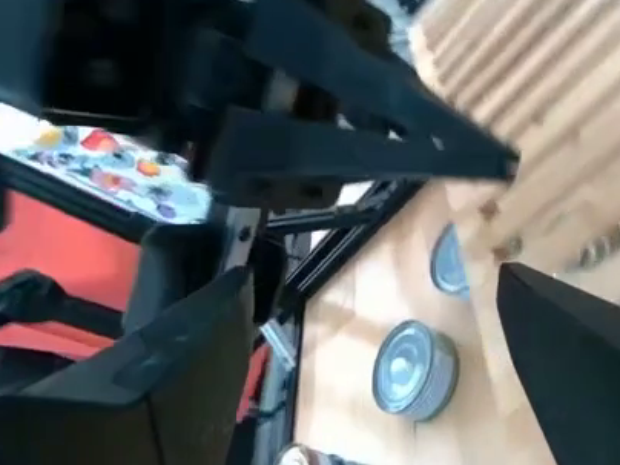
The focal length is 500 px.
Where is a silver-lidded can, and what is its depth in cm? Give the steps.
Pixel: (415, 373)
Edges: (401, 415), (430, 329)
Apparent size = √((430 - 401)² + (415 - 329)²) = 91 px
Real size ≈ 8.0 cm
Depth = focal length × real size / apparent size = 500 × 8.0 / 91 = 44.0 cm
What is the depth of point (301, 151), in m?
0.149
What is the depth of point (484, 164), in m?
0.129
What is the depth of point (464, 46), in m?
0.356
